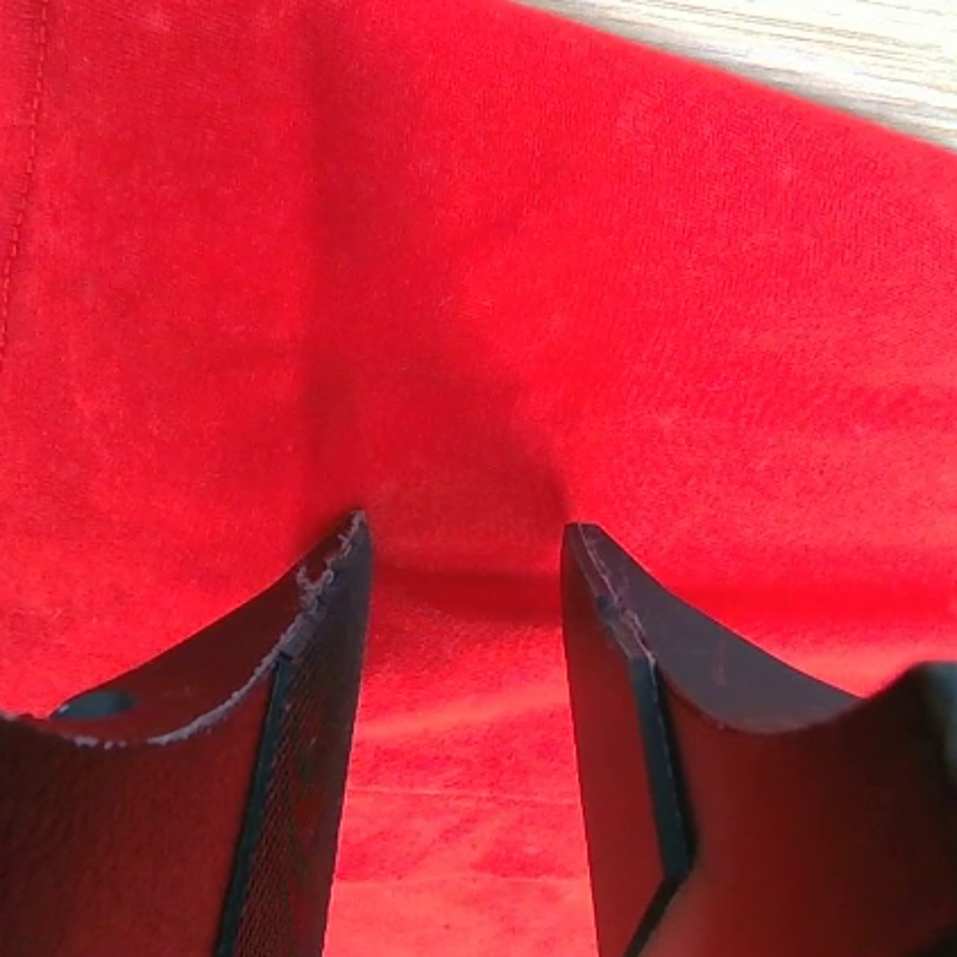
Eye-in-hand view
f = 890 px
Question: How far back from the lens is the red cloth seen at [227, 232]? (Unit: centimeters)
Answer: 12.9 cm.

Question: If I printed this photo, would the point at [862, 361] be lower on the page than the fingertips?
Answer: No.

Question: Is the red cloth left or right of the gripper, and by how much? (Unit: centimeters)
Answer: 3.4 cm to the left.

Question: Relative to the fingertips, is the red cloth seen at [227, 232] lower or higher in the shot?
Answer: Higher.

